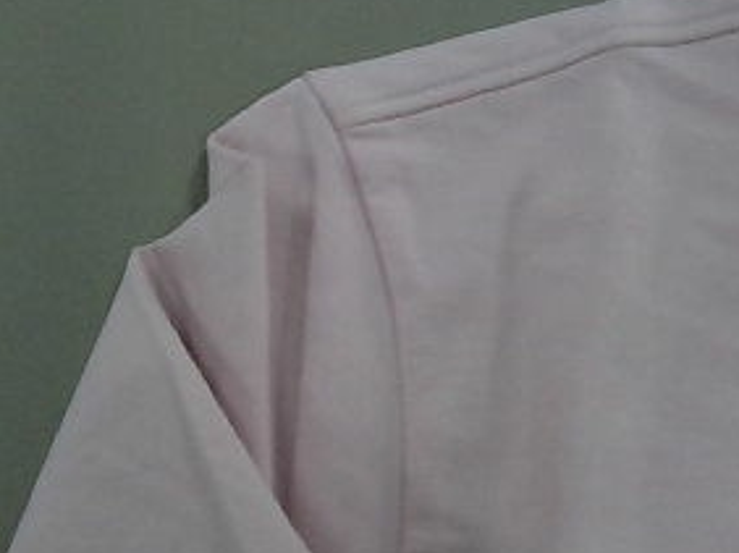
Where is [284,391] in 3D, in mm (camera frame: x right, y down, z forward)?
(-16, 22, 234)

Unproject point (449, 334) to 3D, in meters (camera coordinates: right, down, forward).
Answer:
(0.016, 0.011, 0.238)

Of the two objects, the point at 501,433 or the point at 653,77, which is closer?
the point at 501,433

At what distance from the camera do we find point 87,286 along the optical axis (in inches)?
9.63

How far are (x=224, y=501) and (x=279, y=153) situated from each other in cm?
7.3

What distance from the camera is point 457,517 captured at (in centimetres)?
22.5

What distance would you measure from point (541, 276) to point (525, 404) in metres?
0.027

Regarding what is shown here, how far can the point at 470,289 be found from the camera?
0.242m

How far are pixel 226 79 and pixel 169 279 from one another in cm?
4.8

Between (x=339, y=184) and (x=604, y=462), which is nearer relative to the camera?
(x=604, y=462)

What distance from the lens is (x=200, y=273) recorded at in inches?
9.60

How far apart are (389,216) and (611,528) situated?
75 mm

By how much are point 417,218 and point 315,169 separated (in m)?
0.024

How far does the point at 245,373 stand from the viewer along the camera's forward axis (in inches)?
9.29

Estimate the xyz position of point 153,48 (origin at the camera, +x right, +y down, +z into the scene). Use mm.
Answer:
(-47, -50, 266)

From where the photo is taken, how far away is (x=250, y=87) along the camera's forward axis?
26.2 centimetres

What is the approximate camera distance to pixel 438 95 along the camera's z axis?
0.850 feet

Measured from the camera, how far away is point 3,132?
0.848 ft

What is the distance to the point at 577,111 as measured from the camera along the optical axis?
25.7 centimetres

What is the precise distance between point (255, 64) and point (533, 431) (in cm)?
9.9

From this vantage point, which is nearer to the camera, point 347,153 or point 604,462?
point 604,462
